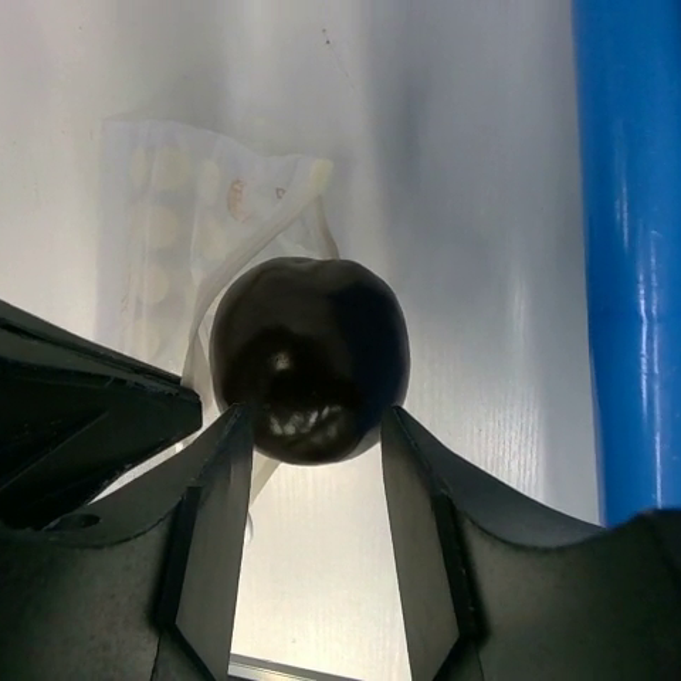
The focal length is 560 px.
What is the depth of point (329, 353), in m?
0.154
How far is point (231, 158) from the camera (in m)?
0.250
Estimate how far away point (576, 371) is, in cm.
23.0
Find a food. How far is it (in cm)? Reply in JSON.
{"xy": [308, 346], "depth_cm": 15.4}
